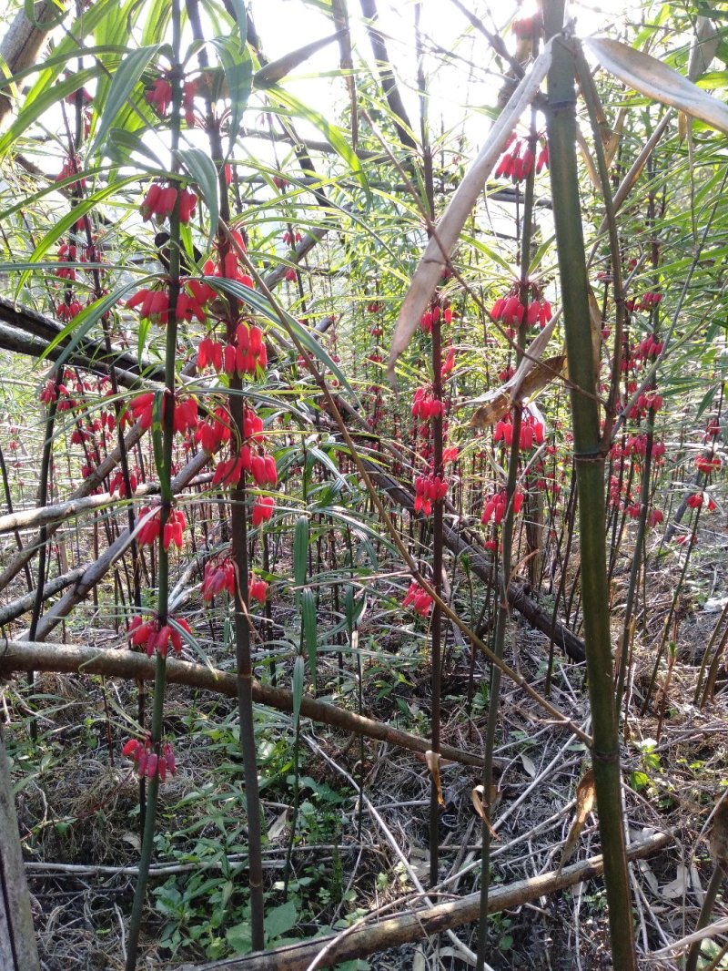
Query: Distance of the narrow green leaf at (274, 318) from the lens?
(A) 1093 millimeters
(B) 520 millimeters
Result: B
Query: Measure the narrow green leaf at (274, 318) to the dry yellow leaf at (579, 815), straight line.
(A) 222 millimeters
(B) 408 millimeters
Result: B
Query: What's the depth to the dry yellow leaf at (579, 815)?
(A) 555 millimeters
(B) 282 millimeters
Result: A
Query: Roughly how much farther back than the surface at (567, 228) is the surface at (173, 206)?
(A) 43 millimeters
(B) 78 millimeters
(C) 23 millimeters
(D) 141 millimeters
Result: D
